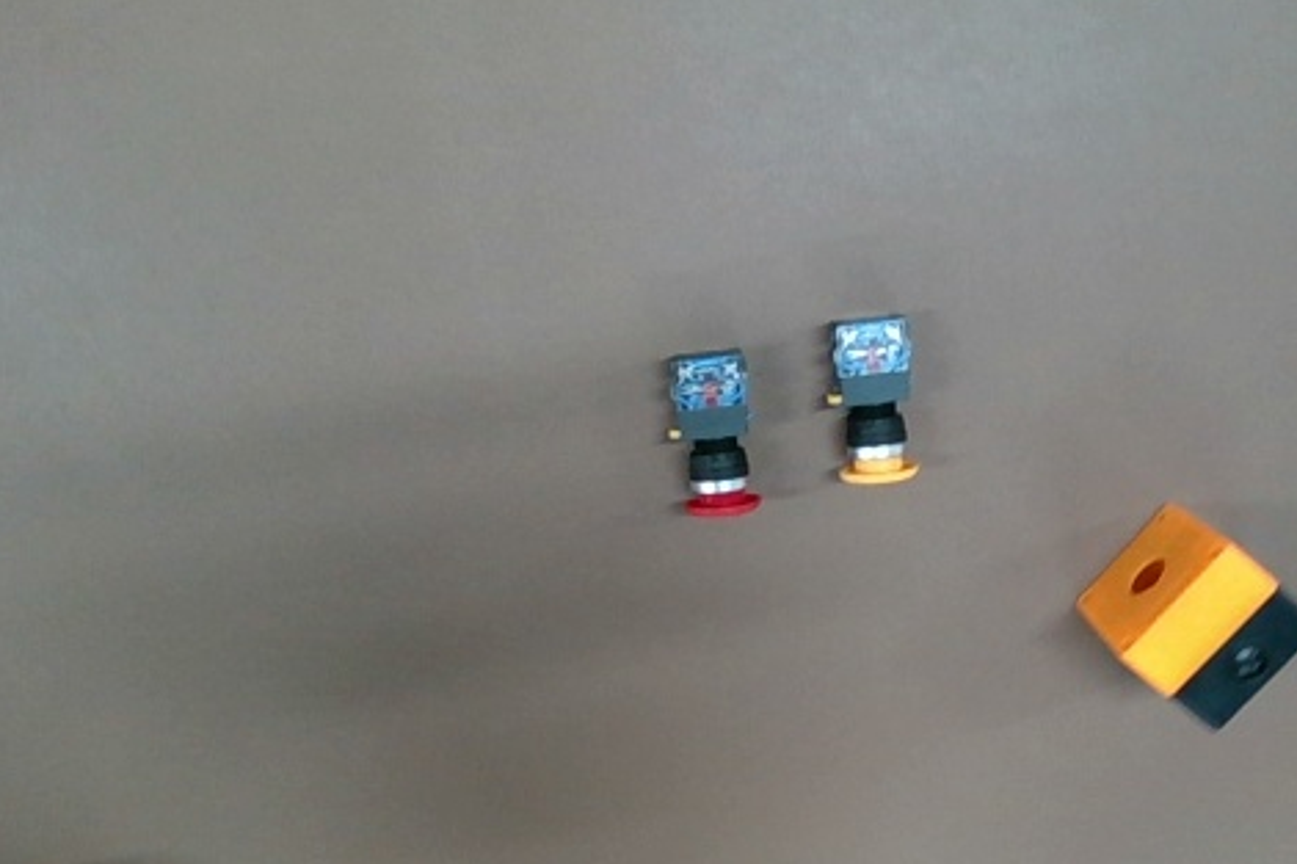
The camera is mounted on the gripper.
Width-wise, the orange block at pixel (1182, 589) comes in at 7.2 cm.
